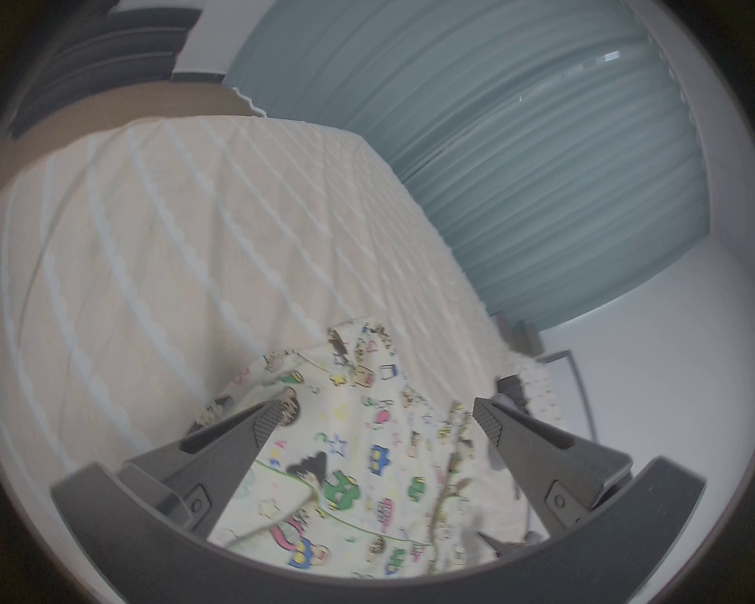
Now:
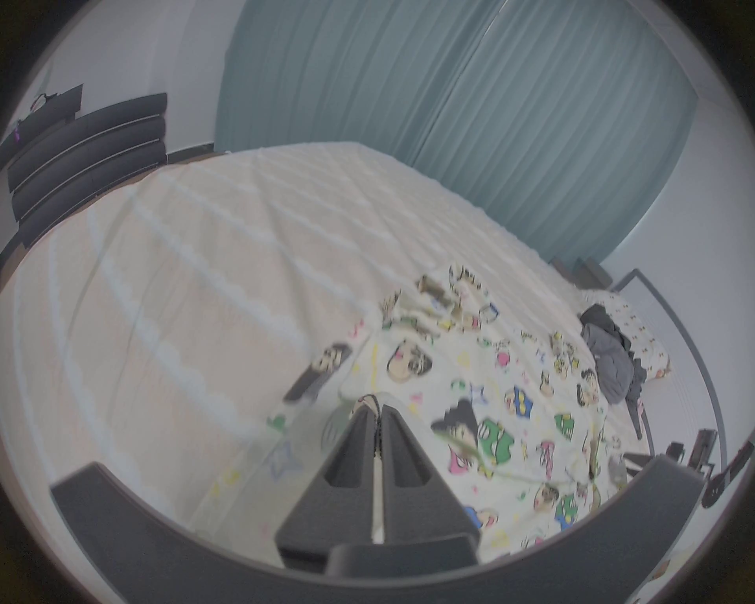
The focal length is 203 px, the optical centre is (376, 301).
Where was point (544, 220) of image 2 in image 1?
[504, 277]
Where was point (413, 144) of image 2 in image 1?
[415, 160]
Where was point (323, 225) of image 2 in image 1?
[266, 256]
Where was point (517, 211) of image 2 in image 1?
[483, 260]
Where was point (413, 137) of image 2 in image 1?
[418, 154]
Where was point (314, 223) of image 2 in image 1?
[258, 252]
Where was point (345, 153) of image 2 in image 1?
[340, 149]
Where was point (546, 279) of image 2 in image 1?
[480, 338]
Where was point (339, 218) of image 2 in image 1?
[287, 249]
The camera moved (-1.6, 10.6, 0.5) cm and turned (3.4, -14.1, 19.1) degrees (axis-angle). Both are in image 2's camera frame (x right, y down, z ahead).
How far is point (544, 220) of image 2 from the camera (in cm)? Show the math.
Match in image 1: (504, 277)
Lens distortion: too large to triangulate
Depth ≈ 111.3 cm
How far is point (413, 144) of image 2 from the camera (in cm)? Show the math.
Match in image 1: (415, 160)
Lens distortion: too large to triangulate
Depth ≈ 103.6 cm
